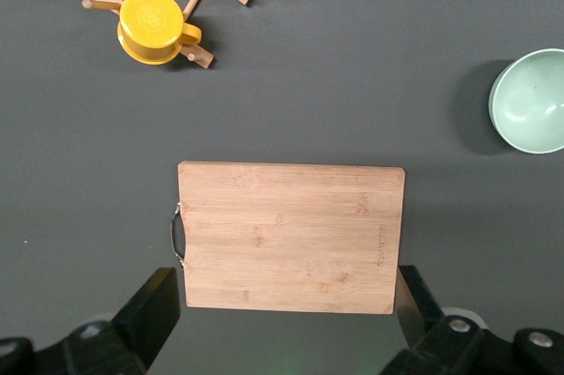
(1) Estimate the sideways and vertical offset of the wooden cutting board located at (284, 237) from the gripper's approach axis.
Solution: It's 3.2 centimeters left and 10.6 centimeters down in the gripper's frame.
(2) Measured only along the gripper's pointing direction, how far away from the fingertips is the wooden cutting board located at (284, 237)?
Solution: About 39.5 centimeters along the axis.
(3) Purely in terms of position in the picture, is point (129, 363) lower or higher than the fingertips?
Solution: Point (129, 363) is lower in the picture.
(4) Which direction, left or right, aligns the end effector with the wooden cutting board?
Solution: Left, judging by the image.
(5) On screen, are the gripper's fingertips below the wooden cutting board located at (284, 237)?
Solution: Yes.
